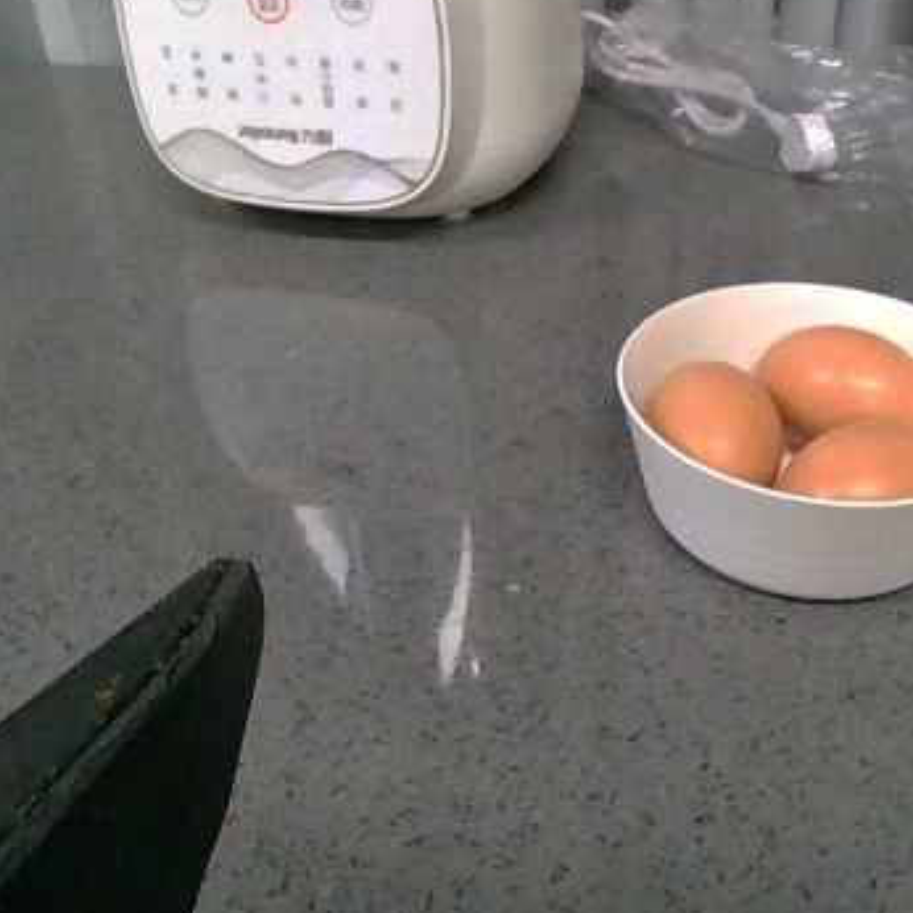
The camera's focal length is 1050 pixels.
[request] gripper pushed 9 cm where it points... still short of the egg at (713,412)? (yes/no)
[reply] yes
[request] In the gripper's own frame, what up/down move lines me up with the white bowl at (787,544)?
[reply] 0.110 m down
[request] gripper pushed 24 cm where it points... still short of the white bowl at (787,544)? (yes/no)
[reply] no
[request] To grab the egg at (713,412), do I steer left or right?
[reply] right
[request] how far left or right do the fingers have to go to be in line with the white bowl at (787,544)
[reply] 0.045 m right
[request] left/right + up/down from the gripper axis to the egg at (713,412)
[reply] 0.029 m right and 0.094 m down
